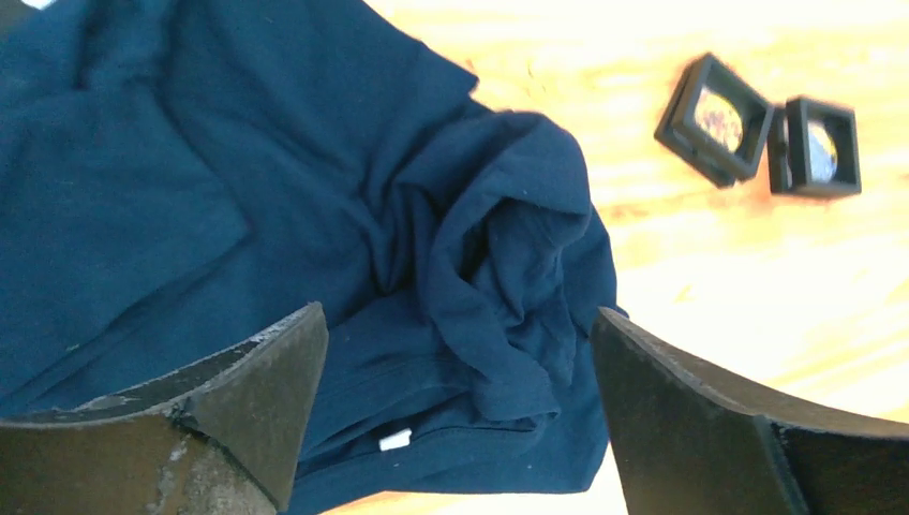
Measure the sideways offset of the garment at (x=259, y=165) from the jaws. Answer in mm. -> Around 98 millimetres left.
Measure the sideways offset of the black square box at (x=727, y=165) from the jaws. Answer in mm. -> Around 185 millimetres right.
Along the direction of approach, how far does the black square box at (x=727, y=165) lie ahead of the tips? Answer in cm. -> About 17 centimetres along the axis.
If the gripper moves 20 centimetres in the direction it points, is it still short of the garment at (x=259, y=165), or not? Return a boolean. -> False
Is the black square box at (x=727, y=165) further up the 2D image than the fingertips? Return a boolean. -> True.
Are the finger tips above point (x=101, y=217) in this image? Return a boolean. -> False.
